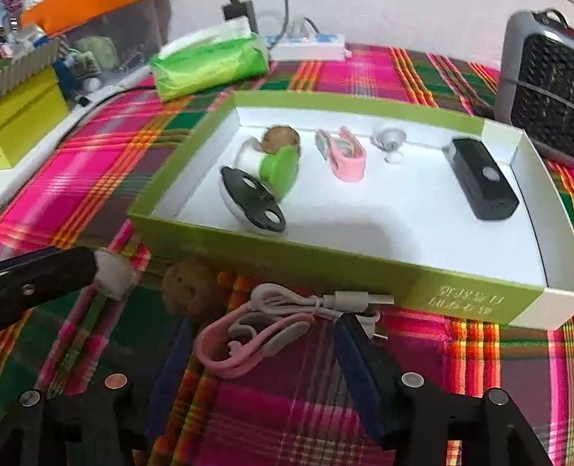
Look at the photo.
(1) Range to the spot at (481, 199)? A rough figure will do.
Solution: 16 centimeters
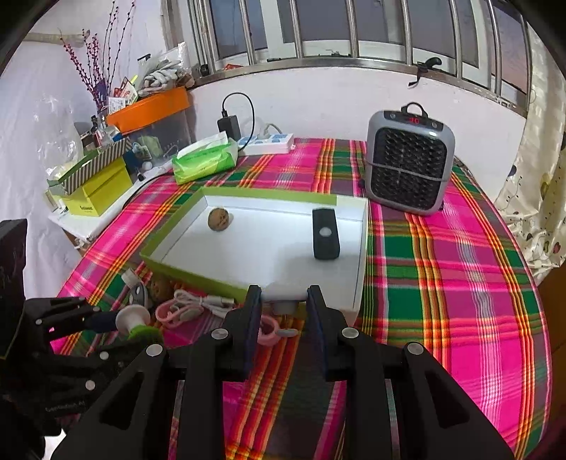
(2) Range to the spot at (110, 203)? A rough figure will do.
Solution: 43 centimeters
